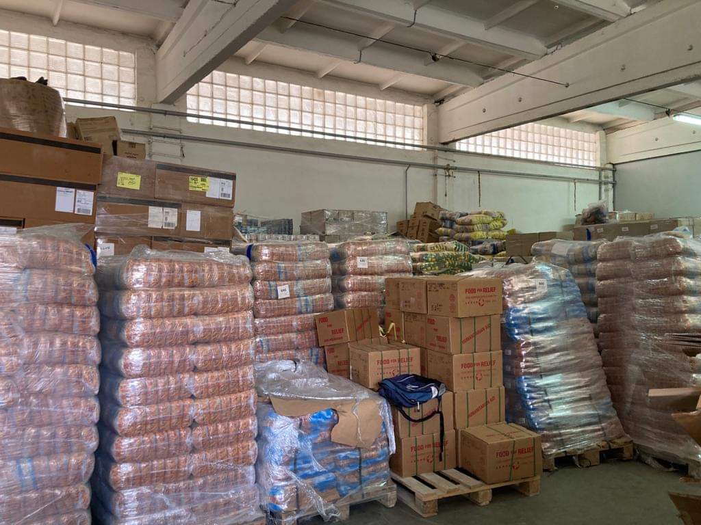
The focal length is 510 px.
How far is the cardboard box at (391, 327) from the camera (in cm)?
457.4
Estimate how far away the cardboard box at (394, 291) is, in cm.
463.3
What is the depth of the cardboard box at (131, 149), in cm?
444.1
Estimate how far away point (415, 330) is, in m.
4.320
